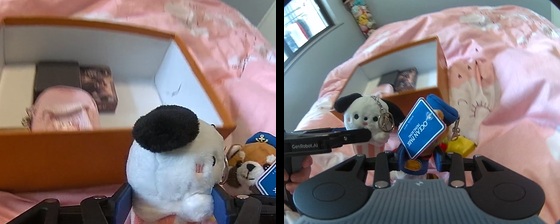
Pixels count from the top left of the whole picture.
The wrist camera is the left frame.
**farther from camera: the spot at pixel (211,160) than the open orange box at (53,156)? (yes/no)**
No.

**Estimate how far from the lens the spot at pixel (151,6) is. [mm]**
It's roughly 572 millimeters from the lens.

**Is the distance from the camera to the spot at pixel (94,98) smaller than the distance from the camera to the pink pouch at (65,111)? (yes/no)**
No.

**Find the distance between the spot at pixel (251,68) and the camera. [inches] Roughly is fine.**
Looks like 25 inches.

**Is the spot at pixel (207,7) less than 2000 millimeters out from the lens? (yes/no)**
Yes.

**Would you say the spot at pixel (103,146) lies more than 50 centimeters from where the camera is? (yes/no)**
No.

